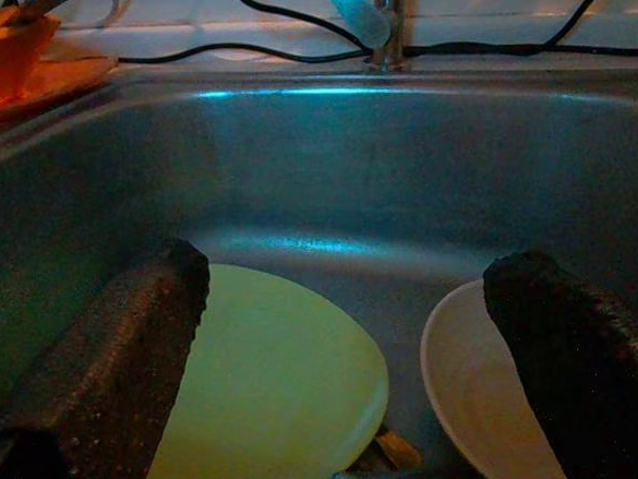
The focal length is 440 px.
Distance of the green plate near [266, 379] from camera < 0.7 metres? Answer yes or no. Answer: yes
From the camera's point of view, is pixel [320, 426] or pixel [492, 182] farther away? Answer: Pixel [492, 182], it's more distant.
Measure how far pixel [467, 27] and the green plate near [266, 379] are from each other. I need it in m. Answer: They're about 0.352 metres apart.
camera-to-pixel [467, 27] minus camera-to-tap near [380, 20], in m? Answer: by 0.061 metres
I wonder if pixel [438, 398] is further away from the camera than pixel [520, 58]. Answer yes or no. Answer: no
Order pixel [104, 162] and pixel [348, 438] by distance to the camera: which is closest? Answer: Pixel [348, 438] is the nearer one.
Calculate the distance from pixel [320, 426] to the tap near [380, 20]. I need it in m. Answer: The distance is about 0.297 metres.
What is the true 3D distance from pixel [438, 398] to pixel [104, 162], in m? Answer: roughly 0.300 metres
